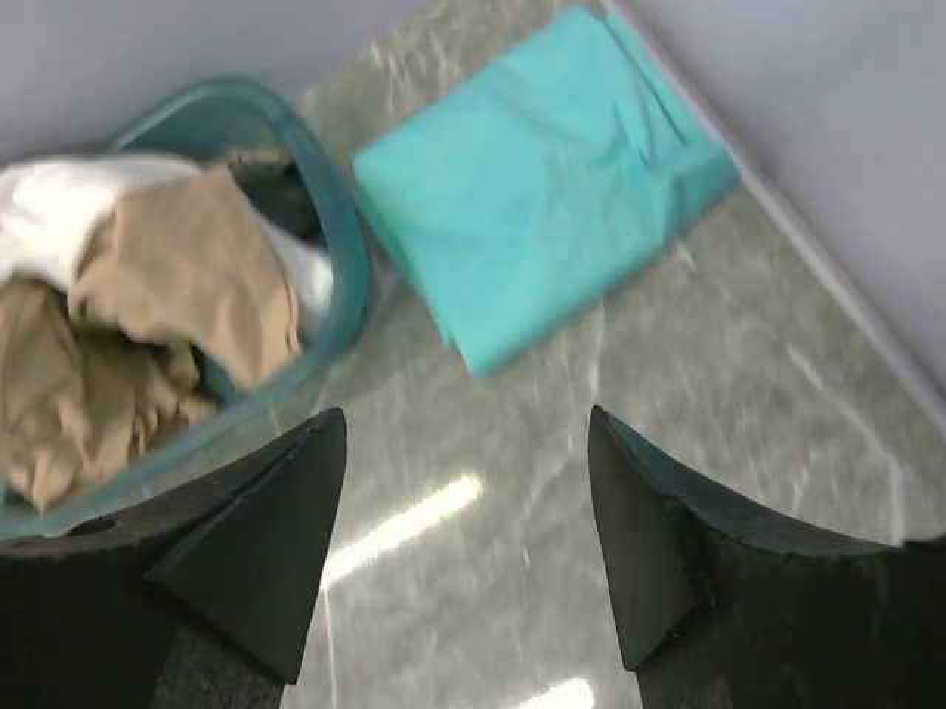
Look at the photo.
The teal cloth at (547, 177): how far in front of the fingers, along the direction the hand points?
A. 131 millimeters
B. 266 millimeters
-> B
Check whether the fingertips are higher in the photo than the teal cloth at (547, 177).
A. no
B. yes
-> A
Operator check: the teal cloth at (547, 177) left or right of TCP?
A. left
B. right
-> B
